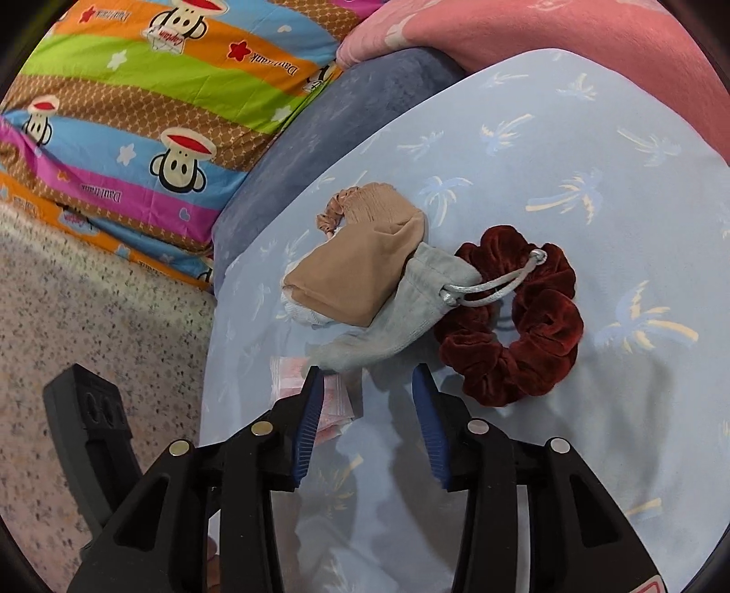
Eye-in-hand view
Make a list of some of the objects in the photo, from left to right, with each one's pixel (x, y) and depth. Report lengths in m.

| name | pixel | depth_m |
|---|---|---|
| white cloth | [299, 313] | 0.212 |
| brown satin scrunchie | [328, 221] | 0.262 |
| brown fabric pouch | [348, 278] | 0.165 |
| brown satin scrunchie | [549, 325] | 0.099 |

